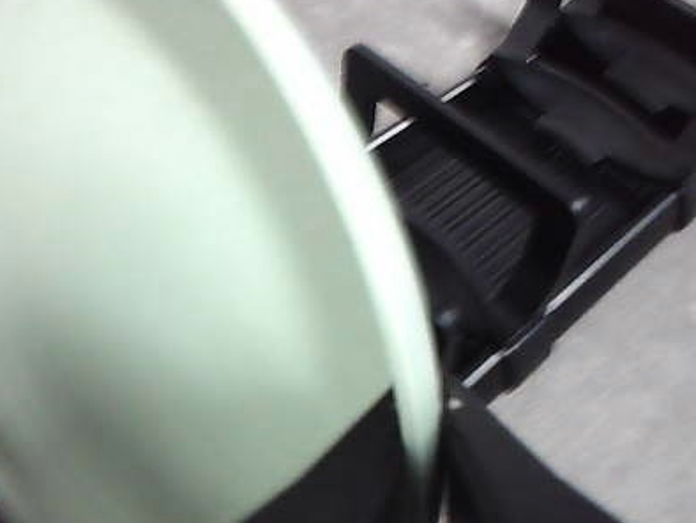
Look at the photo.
What distance is the green plate near (96, 227) from the camera at? 17.1 cm
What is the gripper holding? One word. Plate
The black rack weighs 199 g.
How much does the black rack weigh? The black rack weighs 199 g.
In this picture, how far from the camera is the rack near (608, 119)? 34.2 cm
Please identify which of point (585, 89) and point (151, 212) is nearest the camera. point (151, 212)
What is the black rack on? A grey surface
What distance separates point (188, 152) from the camera? 15.3 cm
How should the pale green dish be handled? Grip it firmly but gently by the rim so it doesn't slip or chip.
